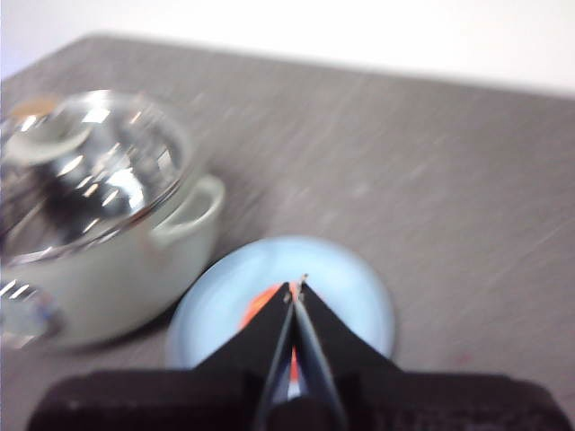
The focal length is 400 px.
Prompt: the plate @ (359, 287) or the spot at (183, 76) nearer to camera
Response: Should be the plate @ (359, 287).

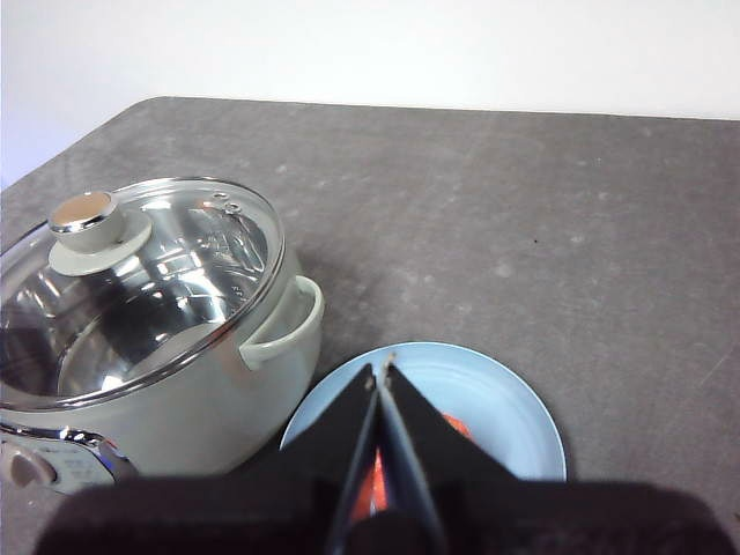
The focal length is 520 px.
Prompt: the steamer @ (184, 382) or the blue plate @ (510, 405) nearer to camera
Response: Should be the steamer.

